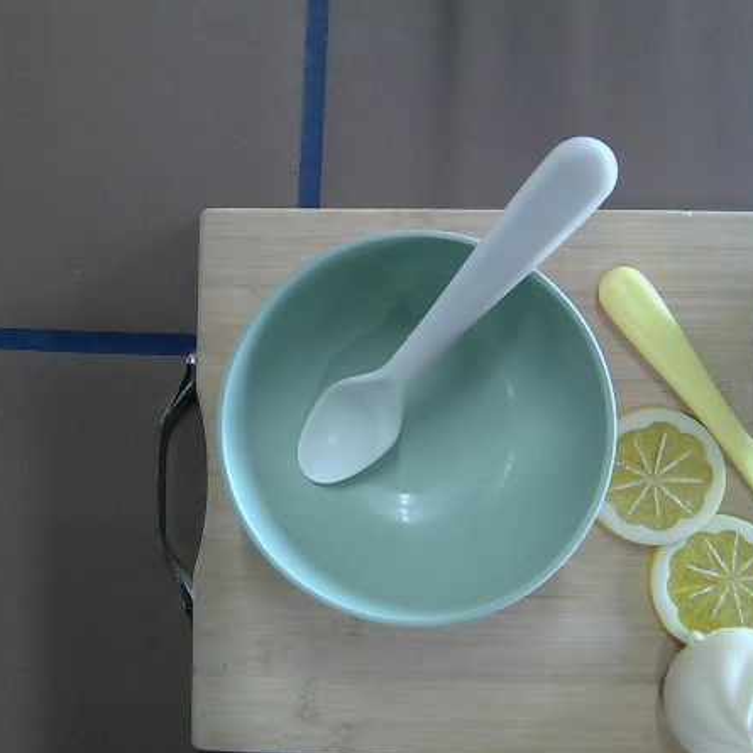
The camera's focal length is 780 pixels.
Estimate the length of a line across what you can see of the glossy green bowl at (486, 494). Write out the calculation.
True span: about 13.4 cm
Edge pixels: (417, 232), (417, 625)
Span in the image = 625 - 232 = 393 px
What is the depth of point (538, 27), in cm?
34.9
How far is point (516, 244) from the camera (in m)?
0.253
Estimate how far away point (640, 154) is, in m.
0.347
